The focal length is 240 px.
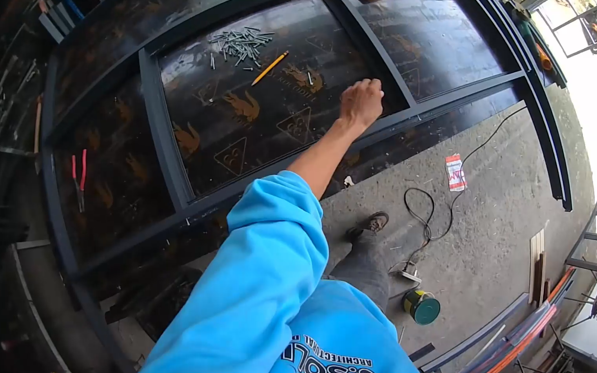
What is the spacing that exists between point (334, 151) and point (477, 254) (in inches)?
60.38

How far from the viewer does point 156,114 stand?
522mm

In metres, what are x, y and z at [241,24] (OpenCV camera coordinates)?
(-0.169, -0.459, 0.557)

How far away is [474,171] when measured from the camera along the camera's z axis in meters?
1.275

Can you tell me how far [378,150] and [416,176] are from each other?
0.893 m

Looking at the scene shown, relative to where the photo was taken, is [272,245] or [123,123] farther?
[123,123]

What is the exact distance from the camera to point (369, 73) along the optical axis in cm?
55.2

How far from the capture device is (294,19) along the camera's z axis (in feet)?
1.827

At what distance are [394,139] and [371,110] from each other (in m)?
0.166

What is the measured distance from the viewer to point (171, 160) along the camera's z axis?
521 millimetres

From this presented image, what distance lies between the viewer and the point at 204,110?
1.816 feet

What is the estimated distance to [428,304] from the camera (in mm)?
1016

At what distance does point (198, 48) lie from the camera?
22.02 inches

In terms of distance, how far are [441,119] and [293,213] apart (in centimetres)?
52.9

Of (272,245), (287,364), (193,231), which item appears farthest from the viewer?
(193,231)

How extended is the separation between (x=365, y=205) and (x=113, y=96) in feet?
4.175

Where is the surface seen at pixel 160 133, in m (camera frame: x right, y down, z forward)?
(-0.342, -0.130, 0.515)

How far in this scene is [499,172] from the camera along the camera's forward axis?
1.271 meters

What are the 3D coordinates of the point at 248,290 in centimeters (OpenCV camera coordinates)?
(-4.0, 7.9, 17.0)

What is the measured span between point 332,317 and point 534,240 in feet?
6.939

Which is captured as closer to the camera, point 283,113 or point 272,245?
point 272,245

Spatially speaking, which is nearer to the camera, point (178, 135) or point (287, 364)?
point (287, 364)

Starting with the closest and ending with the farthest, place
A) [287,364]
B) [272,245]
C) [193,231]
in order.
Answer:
[287,364]
[272,245]
[193,231]
